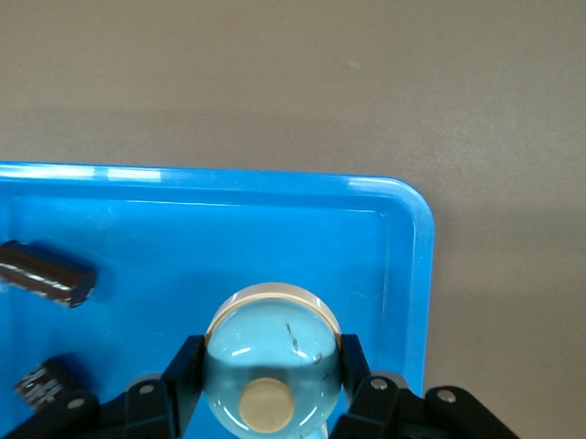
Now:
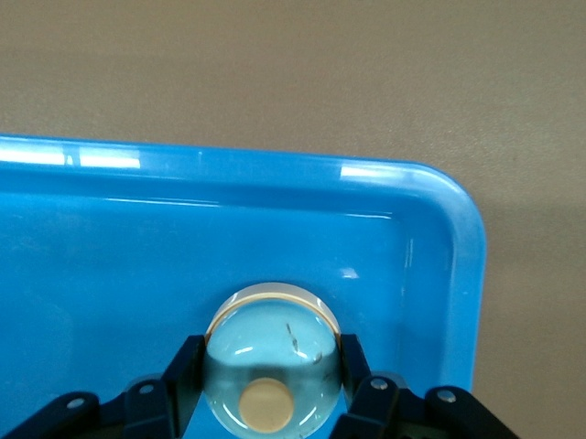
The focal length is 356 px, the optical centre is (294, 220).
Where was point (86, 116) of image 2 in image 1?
[174, 150]
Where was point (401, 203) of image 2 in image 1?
[381, 202]
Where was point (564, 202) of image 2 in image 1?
[494, 199]
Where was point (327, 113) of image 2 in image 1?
[332, 144]
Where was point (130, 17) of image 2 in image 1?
[202, 85]
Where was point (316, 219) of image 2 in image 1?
[326, 214]
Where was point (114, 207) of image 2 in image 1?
[194, 209]
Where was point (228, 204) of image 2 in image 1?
[268, 205]
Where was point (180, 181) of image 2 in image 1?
[242, 192]
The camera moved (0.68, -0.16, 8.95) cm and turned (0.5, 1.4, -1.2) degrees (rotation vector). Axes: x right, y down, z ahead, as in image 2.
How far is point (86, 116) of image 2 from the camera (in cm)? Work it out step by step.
In image 1: (174, 150)
Lens distortion: small
Corrected for the turn = (174, 150) rotated by (-0.5, -1.4, 1.2) degrees = (166, 150)
Parallax in x = 166 - 86 = 80 px
Pixels from centre = 166 - 294 = -128 px
Depth = (focal length * move right - pixels from centre * move ahead) / parallax = (356 * 0.68 - (-128) * 8.95) / 80 = (242.08 - (-1145.6)) / 80 = 1387.68 / 80 = 17.3 cm
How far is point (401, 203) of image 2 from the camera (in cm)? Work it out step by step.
In image 1: (381, 202)
Lens distortion: small
Corrected for the turn = (381, 202) rotated by (-0.5, -1.4, 1.2) degrees = (372, 207)
Parallax in x = 372 - 401 = -29 px
Pixels from centre = 372 - 294 = 78 px
Depth = (focal length * move right - pixels from centre * move ahead) / parallax = (356 * 0.68 - 78 * 8.95) / (-29) = (242.08 - 698.1) / (-29) = -456.02 / (-29) = 15.7 cm
